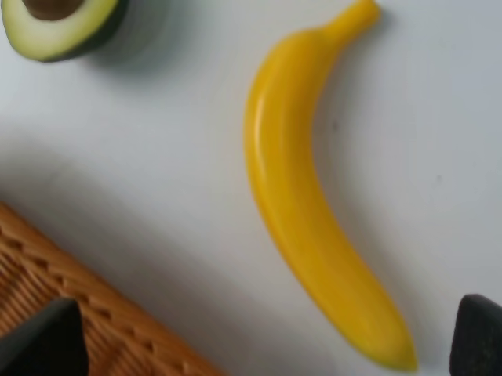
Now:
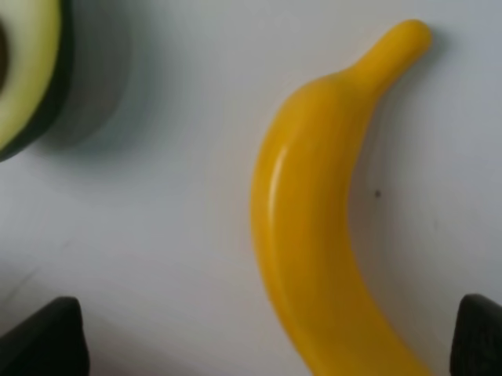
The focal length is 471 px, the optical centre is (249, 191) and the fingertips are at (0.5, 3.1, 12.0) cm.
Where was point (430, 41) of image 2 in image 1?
[379, 16]
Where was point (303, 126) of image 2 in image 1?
[285, 57]
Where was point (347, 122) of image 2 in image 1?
[316, 59]
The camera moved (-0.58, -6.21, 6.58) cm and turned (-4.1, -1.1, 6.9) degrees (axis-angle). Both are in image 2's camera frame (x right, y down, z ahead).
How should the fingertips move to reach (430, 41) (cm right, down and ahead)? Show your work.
Same point in image 1: (379, 16)
Lens distortion: small
With the camera's turn undone = (379, 16) rotated by (4.1, 1.1, -6.9) degrees = (368, -40)
Shift in y = -40 − 41 = -81 px
Pixels from centre = -40 − 191 = -231 px
Depth = (focal length × move down − pixels from centre × move ahead) / shift = (471 × (-6.21) − (-231) × 6.58) / (-81) = (-2924.91 − (-1519.98)) / (-81) = -1404.93 / (-81) = 17.3 cm
Right of the camera = (x − centre x) × depth / focal length = (430 − 249) × 17.3 / 471 = 6.6 cm
Down from the camera = (y − centre y) × depth / focal length = (41 − 191) × 17.3 / 471 = -5.5 cm
Offset = (right, down, depth) − fingertips = (6.6, -5.5, 17.3) − (0.5, 3.1, 12.0) = (6.1, -8.6, 5.3) cm
Between the fingers? no
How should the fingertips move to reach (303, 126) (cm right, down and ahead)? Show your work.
Same point in image 1: (285, 57)
Lens distortion: small
With the camera's turn undone = (285, 57) rotated by (4.1, 1.1, -6.9) degrees = (276, 16)
Shift in y = 16 − 126 = -110 px
Pixels from centre = 16 − 191 = -175 px
Depth = (focal length × move down − pixels from centre × move ahead) / shift = (471 × (-6.21) − (-175) × 6.58) / (-110) = (-2924.91 − (-1151.5)) / (-110) = -1773.41 / (-110) = 16.1 cm
Right of the camera = (x − centre x) × depth / focal length = (303 − 249) × 16.1 / 471 = 1.8 cm
Down from the camera = (y − centre y) × depth / focal length = (126 − 191) × 16.1 / 471 = -2.2 cm
Offset = (right, down, depth) − fingertips = (1.8, -2.2, 16.1) − (0.5, 3.1, 12.0) = (1.3, -5.3, 4.1) cm
Between the fingers? no
